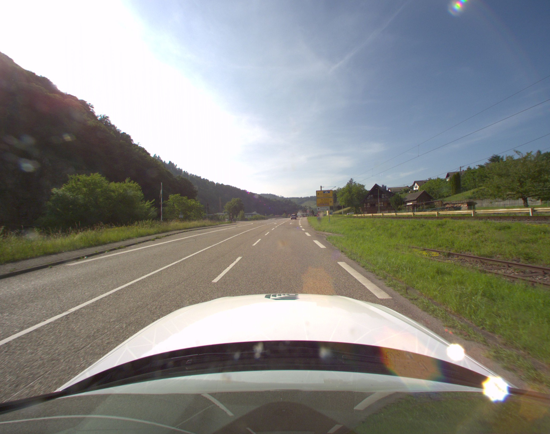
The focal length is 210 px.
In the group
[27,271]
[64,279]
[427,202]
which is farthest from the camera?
[427,202]

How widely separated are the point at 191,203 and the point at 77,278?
125ft

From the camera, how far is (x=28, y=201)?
5760 centimetres

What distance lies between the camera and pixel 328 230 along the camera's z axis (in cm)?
1885

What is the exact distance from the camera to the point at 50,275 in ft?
16.6

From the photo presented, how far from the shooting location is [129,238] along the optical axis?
484 inches

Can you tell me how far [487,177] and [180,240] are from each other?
31.7 metres

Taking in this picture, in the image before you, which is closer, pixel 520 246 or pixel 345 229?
pixel 520 246

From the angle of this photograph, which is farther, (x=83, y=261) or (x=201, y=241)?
(x=201, y=241)

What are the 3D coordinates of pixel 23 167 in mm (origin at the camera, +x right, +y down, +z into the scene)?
(-74321, -13855, 59770)

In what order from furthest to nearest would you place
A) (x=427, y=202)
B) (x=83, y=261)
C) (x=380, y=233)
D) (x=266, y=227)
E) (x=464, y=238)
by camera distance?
(x=427, y=202) > (x=266, y=227) > (x=380, y=233) > (x=464, y=238) > (x=83, y=261)

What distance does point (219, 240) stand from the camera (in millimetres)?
12106

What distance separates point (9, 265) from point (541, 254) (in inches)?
603

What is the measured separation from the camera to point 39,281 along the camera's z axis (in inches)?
180

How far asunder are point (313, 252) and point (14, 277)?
27.2ft

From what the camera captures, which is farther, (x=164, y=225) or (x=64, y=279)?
(x=164, y=225)

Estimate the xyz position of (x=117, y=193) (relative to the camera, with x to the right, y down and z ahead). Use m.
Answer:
(-19.94, -2.71, 25.48)

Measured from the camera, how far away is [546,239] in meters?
6.58

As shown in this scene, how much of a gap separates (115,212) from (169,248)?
21648 millimetres

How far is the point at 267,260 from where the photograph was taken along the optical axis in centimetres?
670

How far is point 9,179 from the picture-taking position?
57.0 meters

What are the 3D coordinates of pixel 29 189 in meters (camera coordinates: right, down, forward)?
(-71.91, -7.55, 59.28)

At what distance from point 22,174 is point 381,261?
9445cm
